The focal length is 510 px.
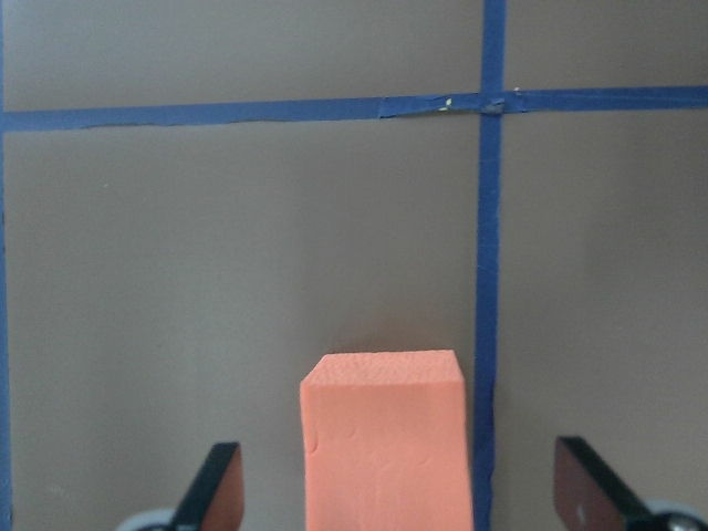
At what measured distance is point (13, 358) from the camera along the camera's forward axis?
9.74 inches

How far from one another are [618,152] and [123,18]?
233 mm

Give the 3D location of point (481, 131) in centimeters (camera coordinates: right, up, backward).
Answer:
(5.5, 5.9, -22.7)

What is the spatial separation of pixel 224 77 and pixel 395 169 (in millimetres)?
90

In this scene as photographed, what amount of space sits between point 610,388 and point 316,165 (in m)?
0.163

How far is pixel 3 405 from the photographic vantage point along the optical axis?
24.9cm

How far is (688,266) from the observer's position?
0.725 feet

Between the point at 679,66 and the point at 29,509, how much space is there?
365 millimetres

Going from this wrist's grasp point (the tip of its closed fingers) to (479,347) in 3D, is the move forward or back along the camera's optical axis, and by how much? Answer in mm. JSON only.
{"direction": "forward", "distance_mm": 69}

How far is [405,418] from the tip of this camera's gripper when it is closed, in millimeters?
18

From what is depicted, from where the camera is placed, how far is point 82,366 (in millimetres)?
244

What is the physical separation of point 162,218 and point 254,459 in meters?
0.120

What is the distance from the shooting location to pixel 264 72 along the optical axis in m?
0.236

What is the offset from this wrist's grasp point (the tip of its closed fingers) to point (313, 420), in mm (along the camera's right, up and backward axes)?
(-27, 4, -19)

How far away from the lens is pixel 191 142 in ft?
0.769

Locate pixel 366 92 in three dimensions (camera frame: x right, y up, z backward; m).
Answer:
(0.005, 0.078, -0.232)

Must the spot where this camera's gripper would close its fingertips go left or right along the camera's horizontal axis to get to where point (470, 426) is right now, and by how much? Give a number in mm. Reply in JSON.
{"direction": "right", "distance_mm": 39}

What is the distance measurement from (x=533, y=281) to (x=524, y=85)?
0.283 feet

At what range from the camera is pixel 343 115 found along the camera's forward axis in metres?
0.232

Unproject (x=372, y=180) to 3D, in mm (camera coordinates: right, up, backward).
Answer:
(7, 38, -231)

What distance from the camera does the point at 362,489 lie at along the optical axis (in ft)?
0.583

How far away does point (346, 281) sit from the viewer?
0.766 feet
